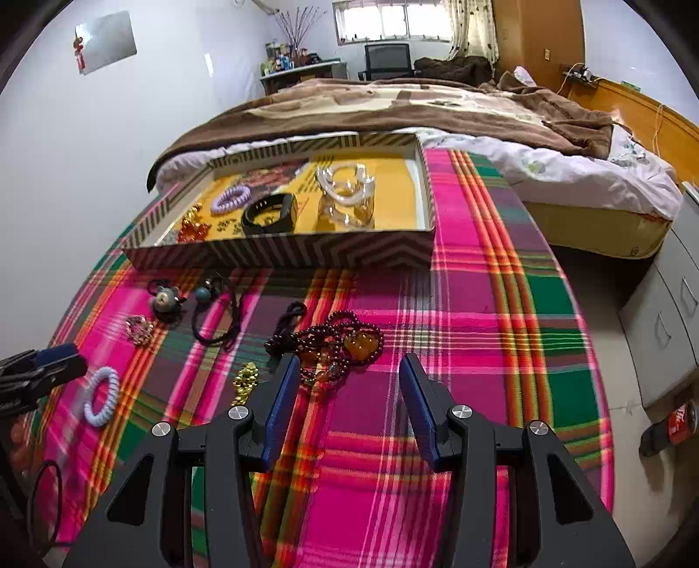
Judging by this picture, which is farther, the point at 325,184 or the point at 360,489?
the point at 325,184

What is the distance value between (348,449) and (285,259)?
14.1cm

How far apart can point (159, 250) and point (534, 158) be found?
0.73m

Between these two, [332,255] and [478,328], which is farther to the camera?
[332,255]

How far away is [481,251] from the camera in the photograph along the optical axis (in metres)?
0.19

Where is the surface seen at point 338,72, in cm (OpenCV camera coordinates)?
(-8.0, -208.4, 190.4)

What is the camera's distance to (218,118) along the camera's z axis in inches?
29.63

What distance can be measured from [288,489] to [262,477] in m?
0.01

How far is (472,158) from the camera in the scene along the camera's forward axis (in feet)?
1.04

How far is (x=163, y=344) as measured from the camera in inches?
6.86

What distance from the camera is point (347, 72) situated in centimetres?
200.6

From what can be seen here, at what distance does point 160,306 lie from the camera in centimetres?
17.9

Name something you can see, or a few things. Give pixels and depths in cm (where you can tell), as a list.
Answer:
- dark red bead necklace (337,345)
- gold chain (245,380)
- striped tray (280,254): 19.5 cm

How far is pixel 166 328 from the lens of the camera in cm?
18.4

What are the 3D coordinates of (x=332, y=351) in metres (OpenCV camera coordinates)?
(-0.009, 0.033, 0.152)

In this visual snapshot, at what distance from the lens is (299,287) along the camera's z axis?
0.634 ft

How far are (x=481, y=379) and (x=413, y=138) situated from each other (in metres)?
0.31

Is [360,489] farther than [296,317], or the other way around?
[296,317]
